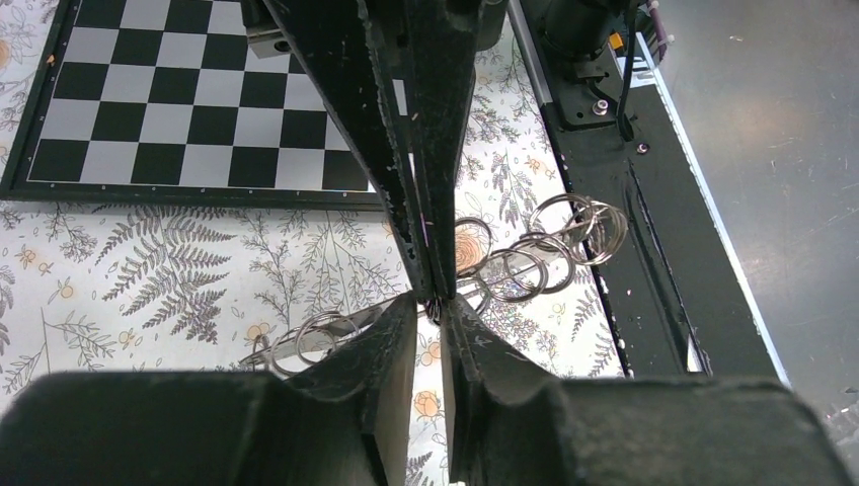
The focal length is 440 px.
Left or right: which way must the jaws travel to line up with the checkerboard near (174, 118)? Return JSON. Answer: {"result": "left"}
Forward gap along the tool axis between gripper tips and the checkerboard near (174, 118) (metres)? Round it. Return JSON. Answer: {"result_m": 0.22}
